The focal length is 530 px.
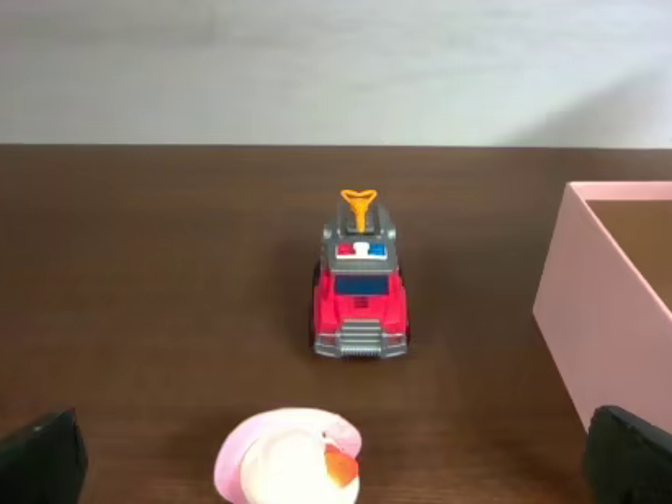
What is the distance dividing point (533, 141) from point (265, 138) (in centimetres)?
31.5

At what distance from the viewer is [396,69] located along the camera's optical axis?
57.9 centimetres

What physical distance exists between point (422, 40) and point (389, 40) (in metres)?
0.035

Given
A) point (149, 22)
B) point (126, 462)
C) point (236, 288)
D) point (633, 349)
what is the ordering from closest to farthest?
point (633, 349), point (126, 462), point (236, 288), point (149, 22)

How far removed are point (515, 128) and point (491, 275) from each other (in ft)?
0.875

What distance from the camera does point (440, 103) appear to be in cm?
59.8

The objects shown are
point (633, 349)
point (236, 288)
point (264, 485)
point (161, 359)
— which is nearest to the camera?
point (264, 485)

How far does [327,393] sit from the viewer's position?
0.321 meters

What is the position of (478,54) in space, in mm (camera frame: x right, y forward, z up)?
(153, 567, 212)

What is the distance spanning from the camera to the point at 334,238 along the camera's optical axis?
0.338 metres

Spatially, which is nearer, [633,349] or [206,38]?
[633,349]

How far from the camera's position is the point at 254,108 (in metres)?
0.610

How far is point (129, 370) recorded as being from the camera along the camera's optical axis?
0.338 metres

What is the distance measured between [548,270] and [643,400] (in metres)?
0.127

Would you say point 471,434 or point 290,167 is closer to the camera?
point 471,434

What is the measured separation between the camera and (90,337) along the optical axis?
362 mm

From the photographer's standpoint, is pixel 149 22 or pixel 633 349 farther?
pixel 149 22

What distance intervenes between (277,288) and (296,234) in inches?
2.98

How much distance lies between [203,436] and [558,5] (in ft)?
1.718

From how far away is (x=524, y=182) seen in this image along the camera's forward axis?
0.545 metres

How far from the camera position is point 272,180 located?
554 millimetres

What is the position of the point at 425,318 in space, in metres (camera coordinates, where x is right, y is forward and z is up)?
(0.064, 0.377, -0.047)

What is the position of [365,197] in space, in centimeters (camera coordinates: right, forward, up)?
(2.0, 35.9, 3.7)
